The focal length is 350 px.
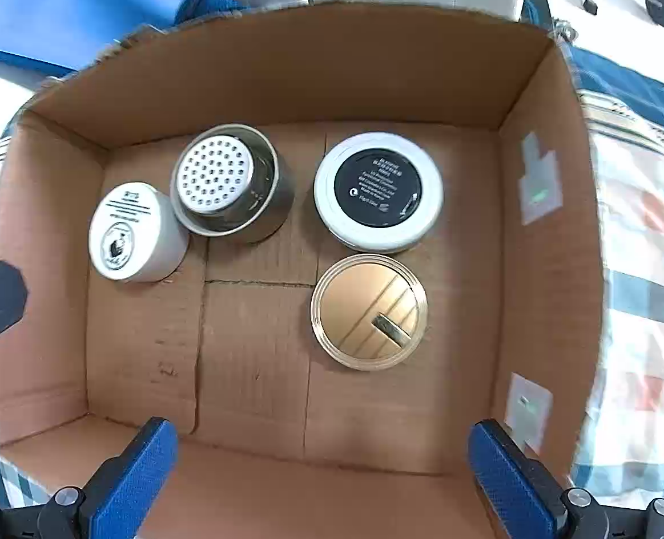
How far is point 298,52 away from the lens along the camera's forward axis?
0.165 metres

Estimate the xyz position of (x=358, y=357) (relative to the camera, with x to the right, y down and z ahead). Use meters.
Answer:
(0.015, 0.048, 0.188)

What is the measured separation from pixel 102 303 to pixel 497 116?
0.329 m

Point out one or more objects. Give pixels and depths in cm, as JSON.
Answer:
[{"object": "gold compact", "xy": [369, 311], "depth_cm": 18.9}]

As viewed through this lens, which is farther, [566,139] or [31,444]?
[31,444]

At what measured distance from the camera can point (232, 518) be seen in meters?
0.141

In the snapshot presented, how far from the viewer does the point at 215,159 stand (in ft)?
0.607

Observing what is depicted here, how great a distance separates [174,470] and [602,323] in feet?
0.790

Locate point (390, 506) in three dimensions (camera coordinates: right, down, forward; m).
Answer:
(0.034, 0.130, 0.162)

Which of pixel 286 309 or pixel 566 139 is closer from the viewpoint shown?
pixel 566 139

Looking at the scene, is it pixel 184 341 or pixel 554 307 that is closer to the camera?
pixel 554 307

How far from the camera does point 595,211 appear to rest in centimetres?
10.9

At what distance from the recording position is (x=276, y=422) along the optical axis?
0.219 meters

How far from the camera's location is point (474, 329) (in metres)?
0.208

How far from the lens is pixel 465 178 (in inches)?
8.59

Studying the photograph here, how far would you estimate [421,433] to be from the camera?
20.5cm

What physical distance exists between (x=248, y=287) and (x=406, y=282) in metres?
0.108

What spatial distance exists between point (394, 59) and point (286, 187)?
10.1 cm
